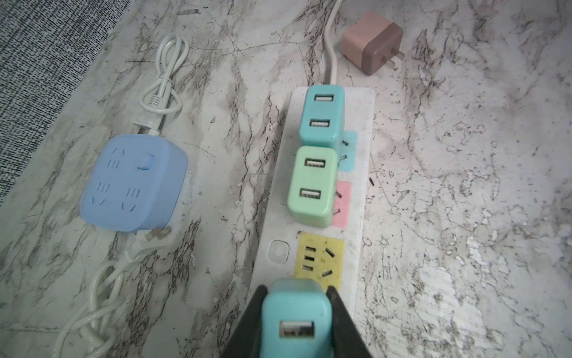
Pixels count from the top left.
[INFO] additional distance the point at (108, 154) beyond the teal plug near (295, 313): 5.5 inches
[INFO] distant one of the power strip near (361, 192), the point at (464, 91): the point at (464, 91)
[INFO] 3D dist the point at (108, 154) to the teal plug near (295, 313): 9.8 inches
